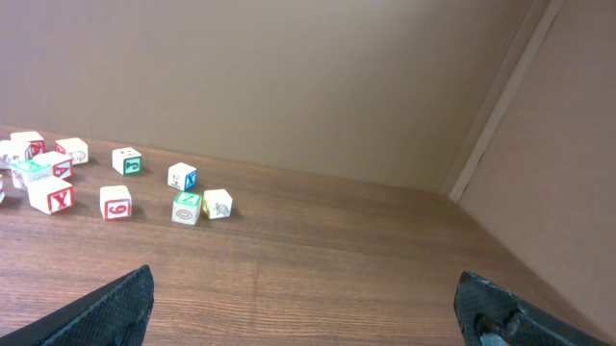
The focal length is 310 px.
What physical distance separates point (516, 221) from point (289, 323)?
51.0cm

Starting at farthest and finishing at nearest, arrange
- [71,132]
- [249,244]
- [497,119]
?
[497,119]
[71,132]
[249,244]

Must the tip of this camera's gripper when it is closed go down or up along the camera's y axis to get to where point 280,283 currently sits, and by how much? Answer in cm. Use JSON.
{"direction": "down", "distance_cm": 9.3}

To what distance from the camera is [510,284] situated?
1.553 ft

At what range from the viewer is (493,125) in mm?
677

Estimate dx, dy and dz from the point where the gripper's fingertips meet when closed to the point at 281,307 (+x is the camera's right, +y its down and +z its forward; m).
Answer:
(-0.024, 0.107, 0.231)

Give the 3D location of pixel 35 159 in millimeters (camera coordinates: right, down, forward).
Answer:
(-353, -17, 405)

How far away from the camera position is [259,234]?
0.430 meters

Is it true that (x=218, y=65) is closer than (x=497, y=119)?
Yes

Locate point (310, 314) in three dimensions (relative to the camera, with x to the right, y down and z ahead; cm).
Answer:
(0.6, 15.0, 32.6)

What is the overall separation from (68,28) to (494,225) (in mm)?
847

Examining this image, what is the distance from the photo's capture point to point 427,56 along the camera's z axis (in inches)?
23.77

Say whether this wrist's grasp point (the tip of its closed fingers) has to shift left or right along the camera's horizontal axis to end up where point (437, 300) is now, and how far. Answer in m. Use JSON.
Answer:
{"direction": "right", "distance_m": 0.171}

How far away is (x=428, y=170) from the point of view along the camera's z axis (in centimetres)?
72.0

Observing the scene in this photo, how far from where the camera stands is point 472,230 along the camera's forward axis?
615mm

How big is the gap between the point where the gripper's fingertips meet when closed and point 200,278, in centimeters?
27.6

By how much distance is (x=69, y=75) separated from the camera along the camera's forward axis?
519 mm

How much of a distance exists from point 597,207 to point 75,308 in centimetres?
63.9

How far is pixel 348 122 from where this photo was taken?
63.6cm

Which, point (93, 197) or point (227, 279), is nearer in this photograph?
point (227, 279)

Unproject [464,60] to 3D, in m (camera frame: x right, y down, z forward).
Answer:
(0.318, -0.224, 0.619)

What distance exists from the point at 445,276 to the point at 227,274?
0.309m

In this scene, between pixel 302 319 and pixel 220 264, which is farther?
pixel 220 264

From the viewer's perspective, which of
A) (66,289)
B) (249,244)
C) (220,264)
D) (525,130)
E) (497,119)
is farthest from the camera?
(497,119)

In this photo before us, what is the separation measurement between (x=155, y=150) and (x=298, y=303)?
16.11 inches

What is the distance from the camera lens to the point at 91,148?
0.527 m

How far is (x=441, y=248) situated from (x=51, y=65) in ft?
2.340
